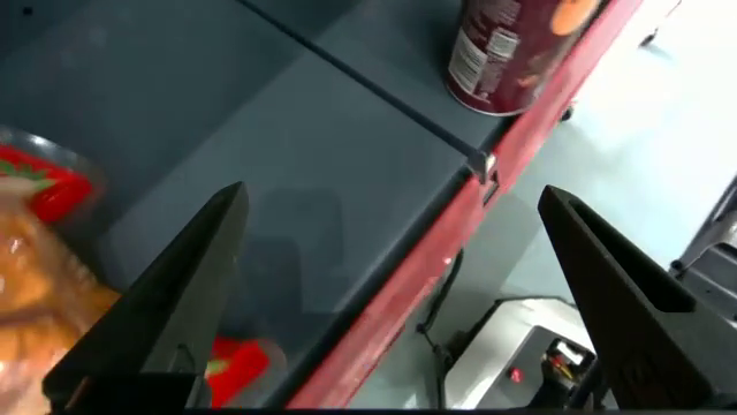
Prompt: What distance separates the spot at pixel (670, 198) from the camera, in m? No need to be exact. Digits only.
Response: 1.30

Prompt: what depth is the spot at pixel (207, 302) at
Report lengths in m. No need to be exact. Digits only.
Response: 0.09

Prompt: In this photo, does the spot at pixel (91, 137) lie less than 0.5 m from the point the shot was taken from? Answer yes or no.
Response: yes

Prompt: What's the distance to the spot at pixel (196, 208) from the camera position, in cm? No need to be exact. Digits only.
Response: 22

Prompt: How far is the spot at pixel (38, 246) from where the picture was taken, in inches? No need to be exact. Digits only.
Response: 6

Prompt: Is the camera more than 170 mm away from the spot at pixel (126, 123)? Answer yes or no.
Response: yes

